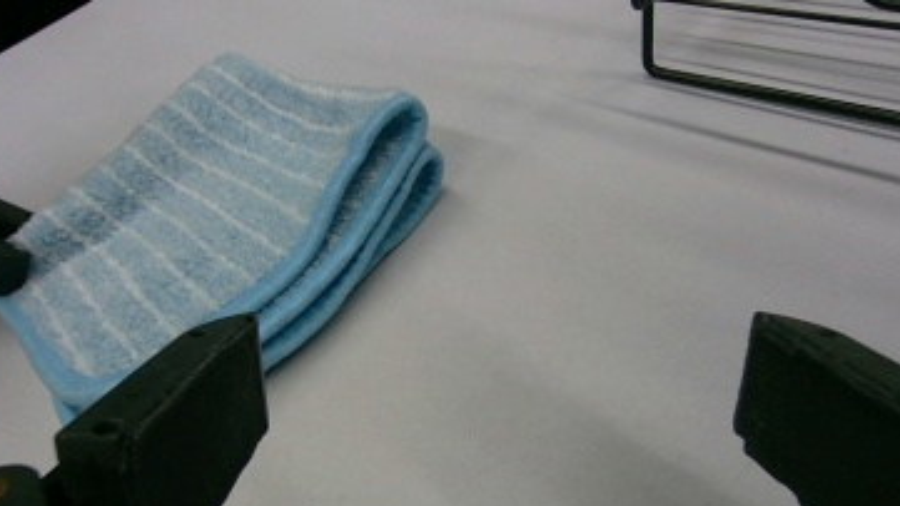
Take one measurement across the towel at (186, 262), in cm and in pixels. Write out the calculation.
Actual size ≈ 15.3 cm
Endpoints: (48, 384), (384, 90)
Size in the image = sqrt((384 - 48)^2 + (384 - 90)^2) = 446 px
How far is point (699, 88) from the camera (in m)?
0.215
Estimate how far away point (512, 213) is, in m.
0.199
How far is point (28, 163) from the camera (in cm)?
32.1
